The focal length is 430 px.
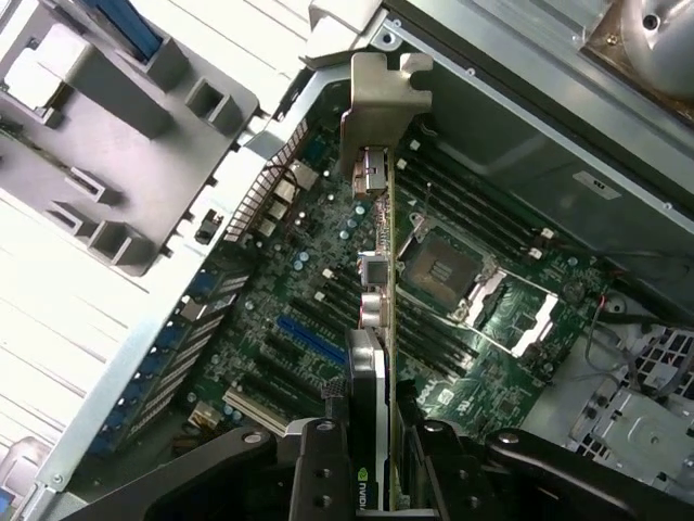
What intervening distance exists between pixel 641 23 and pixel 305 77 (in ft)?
1.141

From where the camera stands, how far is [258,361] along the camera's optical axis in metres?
0.388

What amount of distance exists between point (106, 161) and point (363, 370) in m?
0.369

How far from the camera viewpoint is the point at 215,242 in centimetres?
24.1

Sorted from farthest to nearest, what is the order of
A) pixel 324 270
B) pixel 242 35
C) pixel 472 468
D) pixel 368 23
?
pixel 242 35 → pixel 324 270 → pixel 368 23 → pixel 472 468

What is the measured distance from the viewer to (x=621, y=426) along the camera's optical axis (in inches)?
12.51

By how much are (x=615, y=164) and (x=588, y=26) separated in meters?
0.252

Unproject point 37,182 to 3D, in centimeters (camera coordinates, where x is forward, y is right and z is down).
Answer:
(39.5, -28.9, -7.8)

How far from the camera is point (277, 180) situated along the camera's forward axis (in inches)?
13.77

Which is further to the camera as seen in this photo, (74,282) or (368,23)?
(74,282)

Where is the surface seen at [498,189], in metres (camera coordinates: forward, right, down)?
(0.387, 0.139, -0.070)

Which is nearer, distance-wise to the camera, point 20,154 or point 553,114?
point 553,114

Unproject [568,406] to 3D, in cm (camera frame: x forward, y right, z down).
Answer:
(40.6, 21.4, 13.5)

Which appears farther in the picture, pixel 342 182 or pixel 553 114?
pixel 342 182

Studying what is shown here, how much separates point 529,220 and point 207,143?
30.8 centimetres

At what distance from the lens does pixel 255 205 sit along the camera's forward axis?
34.3 centimetres

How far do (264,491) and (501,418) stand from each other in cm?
34.6

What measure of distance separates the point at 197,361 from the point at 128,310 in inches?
3.45

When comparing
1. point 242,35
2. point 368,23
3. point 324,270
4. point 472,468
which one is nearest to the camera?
point 472,468

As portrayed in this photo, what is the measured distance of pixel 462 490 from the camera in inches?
3.25

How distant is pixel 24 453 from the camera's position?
10.66 inches

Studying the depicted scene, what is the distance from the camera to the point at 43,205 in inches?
15.58

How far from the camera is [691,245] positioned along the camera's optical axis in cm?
26.6
